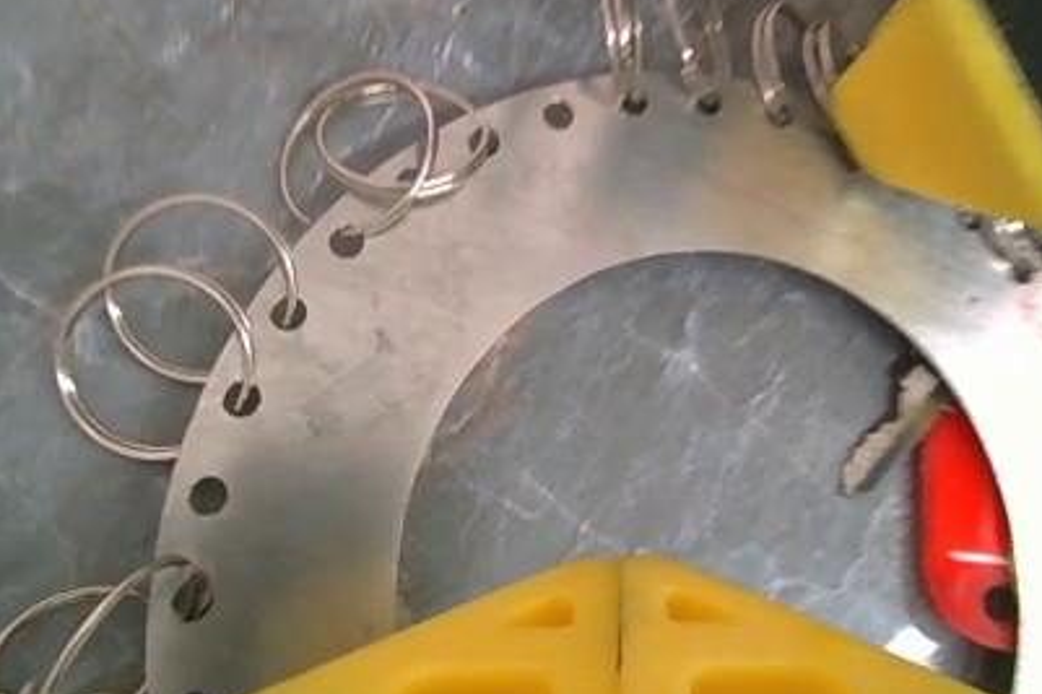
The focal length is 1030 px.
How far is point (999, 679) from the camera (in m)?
0.142
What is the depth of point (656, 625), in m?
0.077
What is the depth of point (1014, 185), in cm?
12.1
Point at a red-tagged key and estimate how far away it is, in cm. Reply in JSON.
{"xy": [967, 573], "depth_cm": 14.4}
